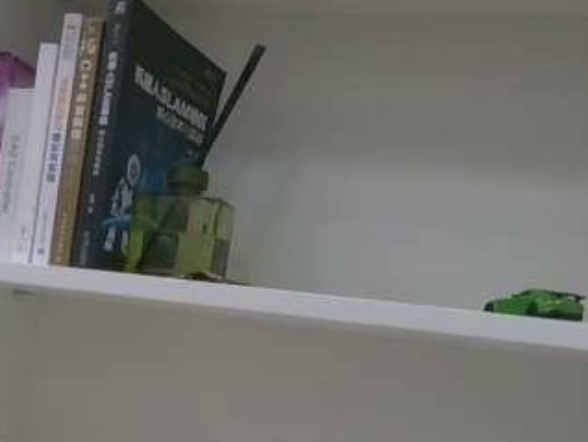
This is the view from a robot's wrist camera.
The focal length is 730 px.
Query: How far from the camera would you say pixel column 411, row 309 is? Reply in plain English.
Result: Looks like 52.4 centimetres.
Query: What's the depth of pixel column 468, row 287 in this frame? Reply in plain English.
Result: It's 75.5 centimetres away.
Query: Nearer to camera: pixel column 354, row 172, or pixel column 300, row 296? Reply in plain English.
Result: Pixel column 300, row 296, it seems.
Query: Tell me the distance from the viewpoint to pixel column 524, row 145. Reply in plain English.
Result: 77.4 centimetres, roughly.
